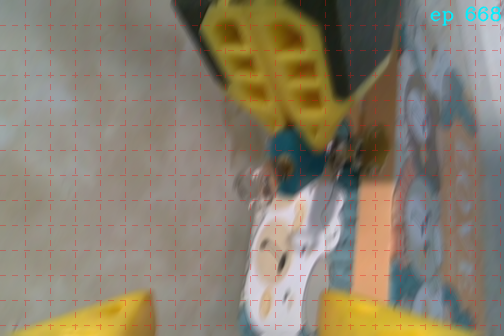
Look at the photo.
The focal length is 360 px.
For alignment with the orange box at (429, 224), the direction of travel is right.
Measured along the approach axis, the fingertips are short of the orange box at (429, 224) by 62 mm.
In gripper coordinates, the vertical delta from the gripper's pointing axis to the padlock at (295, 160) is 20 mm up.
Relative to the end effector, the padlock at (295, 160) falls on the right.
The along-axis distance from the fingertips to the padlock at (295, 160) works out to 50 mm.
